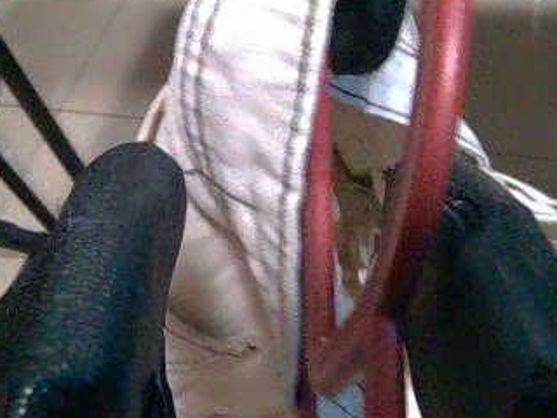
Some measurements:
(1) What's the range from the camera to the surface at (408,284)?
Solution: 3.0 inches
(2) What's the spatial distance between the surface at (293,25) and the surface at (307,14)?
Solution: 0.1 inches
(3) Calculate the distance from the surface at (225,192) to the surface at (495,277).
Solution: 1.9 inches
(4) What's the z-distance of the surface at (495,277) from the camera?
Solution: 2.7 inches
(5) Check whether the distance from the camera to the surface at (183,145) is below 6 inches. (yes/no)
Solution: yes
(6) For this image, determine the depth of the surface at (307,14).
Solution: 3.7 inches
